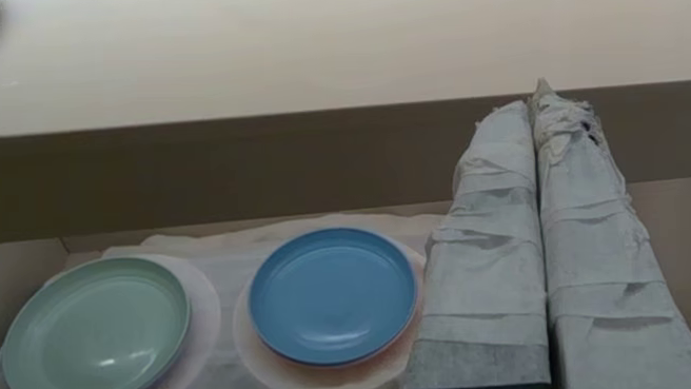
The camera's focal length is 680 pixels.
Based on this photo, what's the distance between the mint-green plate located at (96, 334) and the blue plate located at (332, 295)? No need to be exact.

The blue plate located at (332, 295) lies at a distance from the mint-green plate located at (96, 334) of about 269 mm.

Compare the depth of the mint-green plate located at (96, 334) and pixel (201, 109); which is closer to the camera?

Out of the mint-green plate located at (96, 334) and pixel (201, 109), closest to the camera is pixel (201, 109).

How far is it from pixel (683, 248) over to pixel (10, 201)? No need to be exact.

Pixel (10, 201) lies at a distance from pixel (683, 248) of about 629 mm.

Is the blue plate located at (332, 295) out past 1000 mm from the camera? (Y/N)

N

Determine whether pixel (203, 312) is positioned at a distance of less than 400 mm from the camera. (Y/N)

N

